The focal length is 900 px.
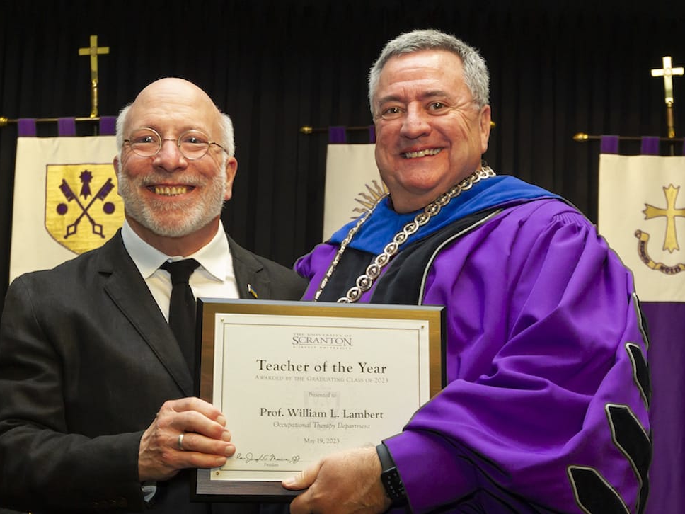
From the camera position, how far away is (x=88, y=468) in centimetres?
186

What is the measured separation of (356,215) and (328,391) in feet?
10.8

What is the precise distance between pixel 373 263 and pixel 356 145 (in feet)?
9.81

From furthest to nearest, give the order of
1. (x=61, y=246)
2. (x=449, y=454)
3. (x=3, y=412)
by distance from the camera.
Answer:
(x=61, y=246) > (x=3, y=412) > (x=449, y=454)

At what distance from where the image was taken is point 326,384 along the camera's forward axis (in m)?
1.73

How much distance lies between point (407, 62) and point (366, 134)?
3.17m

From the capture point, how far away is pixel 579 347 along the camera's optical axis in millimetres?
1699

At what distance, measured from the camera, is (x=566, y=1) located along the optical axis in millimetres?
5378

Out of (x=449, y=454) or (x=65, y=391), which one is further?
(x=65, y=391)

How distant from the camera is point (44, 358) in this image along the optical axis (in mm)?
2045

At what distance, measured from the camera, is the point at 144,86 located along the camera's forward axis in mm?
5340

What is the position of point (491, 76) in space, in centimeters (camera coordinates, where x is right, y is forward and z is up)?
(92, 552, 111)

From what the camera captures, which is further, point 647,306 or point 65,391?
point 647,306

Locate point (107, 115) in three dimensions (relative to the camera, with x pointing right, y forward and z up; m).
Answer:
(-1.42, 5.47, 0.86)

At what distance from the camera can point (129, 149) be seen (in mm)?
2294

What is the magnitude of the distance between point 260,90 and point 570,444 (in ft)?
13.7

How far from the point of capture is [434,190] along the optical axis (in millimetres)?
2169

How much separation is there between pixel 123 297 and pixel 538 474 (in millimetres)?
1053

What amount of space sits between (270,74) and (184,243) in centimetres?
334

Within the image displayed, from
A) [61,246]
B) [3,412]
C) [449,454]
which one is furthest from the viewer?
[61,246]

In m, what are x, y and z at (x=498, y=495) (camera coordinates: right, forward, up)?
(0.30, 1.70, -0.45)

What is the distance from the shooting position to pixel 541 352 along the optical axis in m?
1.71
